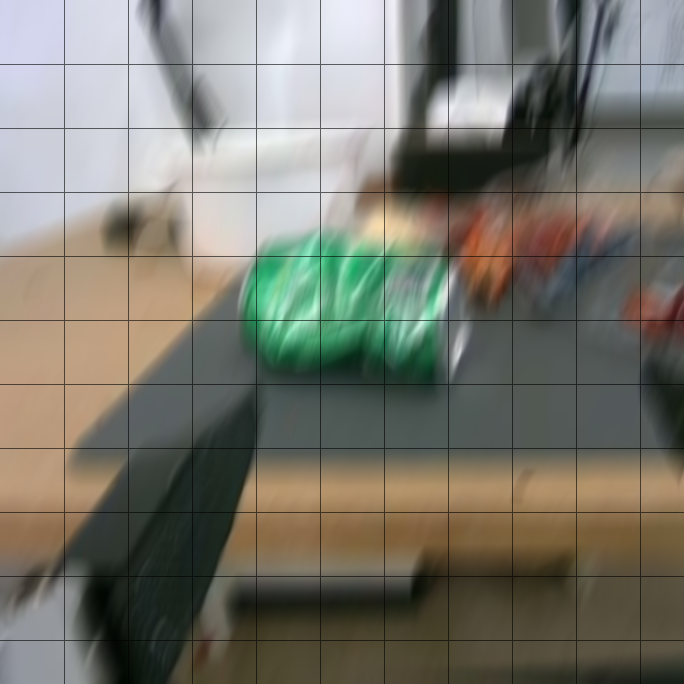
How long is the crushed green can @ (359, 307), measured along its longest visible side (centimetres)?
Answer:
14.5 cm
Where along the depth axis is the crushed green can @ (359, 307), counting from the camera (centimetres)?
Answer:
29.0 cm
